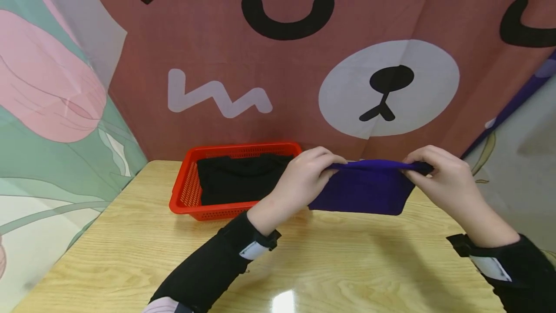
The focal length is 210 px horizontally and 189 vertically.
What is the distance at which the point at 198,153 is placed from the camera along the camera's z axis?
62.1 cm

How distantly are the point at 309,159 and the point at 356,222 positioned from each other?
34.9 cm

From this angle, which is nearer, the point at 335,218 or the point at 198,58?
the point at 198,58

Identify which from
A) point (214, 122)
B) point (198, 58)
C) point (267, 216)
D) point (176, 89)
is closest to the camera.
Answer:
point (267, 216)

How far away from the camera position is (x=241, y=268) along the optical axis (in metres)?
0.308

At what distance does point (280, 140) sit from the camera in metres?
0.650

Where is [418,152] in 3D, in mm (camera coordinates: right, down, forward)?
(228, -7, 330)

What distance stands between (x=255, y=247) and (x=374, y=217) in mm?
414

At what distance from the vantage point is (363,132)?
60.1cm

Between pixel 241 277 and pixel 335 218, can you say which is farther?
pixel 335 218

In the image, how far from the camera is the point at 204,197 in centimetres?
72.0

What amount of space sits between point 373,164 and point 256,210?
8.27 inches

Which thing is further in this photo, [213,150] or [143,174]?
[143,174]

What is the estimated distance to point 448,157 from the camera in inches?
11.64

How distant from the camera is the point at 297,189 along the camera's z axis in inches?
11.65

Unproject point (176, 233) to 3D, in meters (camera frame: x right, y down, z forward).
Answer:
(-0.248, 0.212, 0.512)

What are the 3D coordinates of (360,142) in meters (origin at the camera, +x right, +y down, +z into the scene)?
(0.262, -0.049, 0.634)

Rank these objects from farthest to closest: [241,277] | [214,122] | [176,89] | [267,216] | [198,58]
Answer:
1. [214,122]
2. [176,89]
3. [198,58]
4. [241,277]
5. [267,216]

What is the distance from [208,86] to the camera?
0.535 meters

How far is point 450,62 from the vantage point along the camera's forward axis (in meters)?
0.448

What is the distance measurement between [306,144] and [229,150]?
24.2 centimetres

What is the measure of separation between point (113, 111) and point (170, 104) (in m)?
0.166

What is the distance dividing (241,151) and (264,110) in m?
0.160
